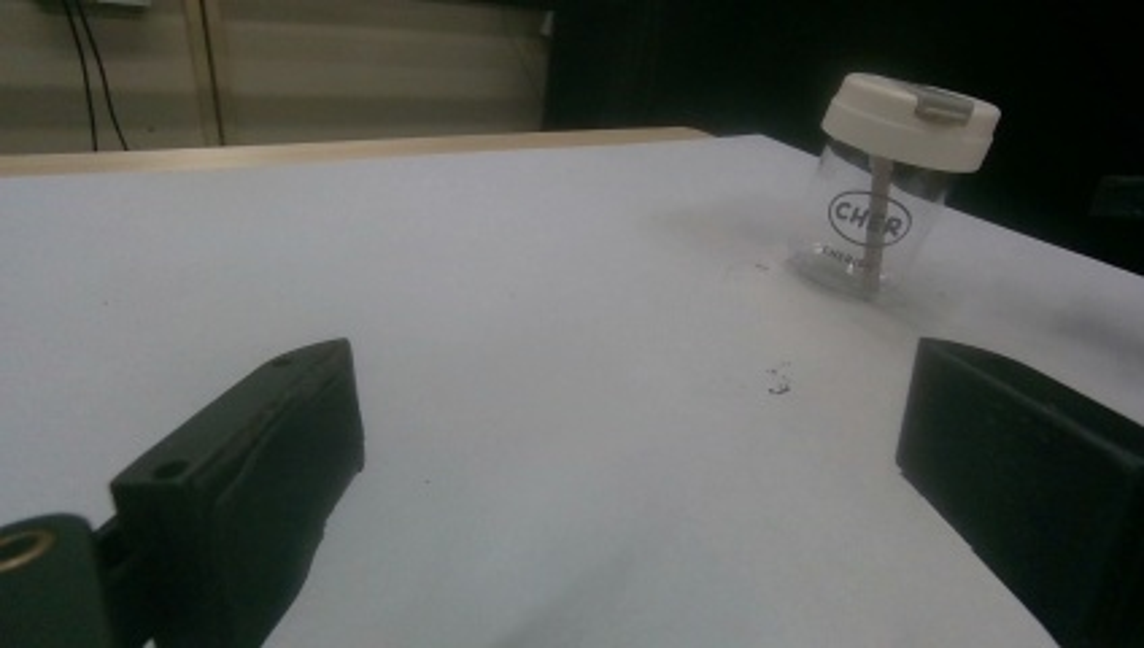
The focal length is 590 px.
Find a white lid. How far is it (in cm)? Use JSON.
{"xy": [916, 125], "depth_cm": 29.3}
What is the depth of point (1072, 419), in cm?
6.8
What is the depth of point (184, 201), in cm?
31.1
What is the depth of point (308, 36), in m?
1.315
